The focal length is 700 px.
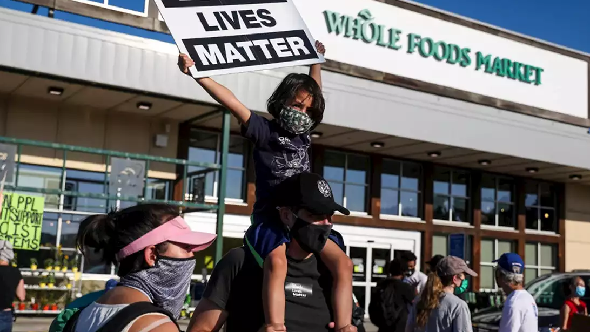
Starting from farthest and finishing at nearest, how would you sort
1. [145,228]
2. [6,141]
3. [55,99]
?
[55,99], [6,141], [145,228]

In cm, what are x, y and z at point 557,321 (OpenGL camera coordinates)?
(341, -202, -905)

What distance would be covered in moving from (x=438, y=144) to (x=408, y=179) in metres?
3.18

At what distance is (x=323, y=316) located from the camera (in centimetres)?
300

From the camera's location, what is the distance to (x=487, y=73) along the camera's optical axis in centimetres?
2293

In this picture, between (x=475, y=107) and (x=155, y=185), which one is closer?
(x=155, y=185)

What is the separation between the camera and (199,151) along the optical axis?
61.4 ft

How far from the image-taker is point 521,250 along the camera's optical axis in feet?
78.3

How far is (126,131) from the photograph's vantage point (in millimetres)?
17693

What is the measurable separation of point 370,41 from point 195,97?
7.06m

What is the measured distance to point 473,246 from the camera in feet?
75.5

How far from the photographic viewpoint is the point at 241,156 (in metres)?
19.5

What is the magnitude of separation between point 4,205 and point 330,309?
11.2m

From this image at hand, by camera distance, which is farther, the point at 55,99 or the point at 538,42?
the point at 538,42

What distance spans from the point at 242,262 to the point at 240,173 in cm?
1639

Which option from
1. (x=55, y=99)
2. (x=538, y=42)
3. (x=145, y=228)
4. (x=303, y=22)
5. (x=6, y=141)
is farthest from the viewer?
(x=538, y=42)

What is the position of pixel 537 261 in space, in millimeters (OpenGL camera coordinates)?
(8519, -3342, -24509)

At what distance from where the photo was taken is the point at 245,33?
11.5ft

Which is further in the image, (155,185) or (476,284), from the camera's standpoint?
(476,284)

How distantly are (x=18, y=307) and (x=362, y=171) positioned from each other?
408 inches

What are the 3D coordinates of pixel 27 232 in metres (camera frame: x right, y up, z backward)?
(-4.87, -1.21, -12.77)

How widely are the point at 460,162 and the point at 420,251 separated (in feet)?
10.1

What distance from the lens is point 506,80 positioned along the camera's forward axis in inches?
917
